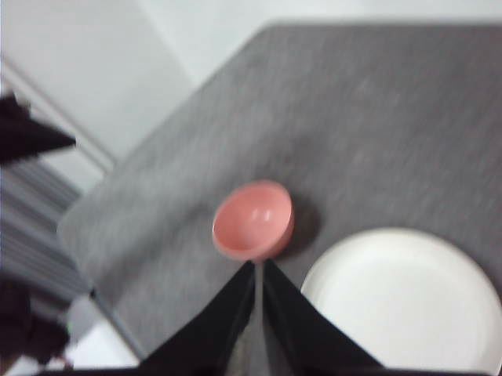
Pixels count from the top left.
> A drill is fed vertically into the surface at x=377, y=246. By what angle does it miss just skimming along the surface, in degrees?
64
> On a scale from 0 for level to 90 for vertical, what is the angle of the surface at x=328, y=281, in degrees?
30
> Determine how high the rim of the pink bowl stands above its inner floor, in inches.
2.0
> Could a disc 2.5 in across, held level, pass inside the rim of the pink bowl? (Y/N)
Y
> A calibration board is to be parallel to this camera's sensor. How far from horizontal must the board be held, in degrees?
47
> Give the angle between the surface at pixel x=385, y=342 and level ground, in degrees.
2
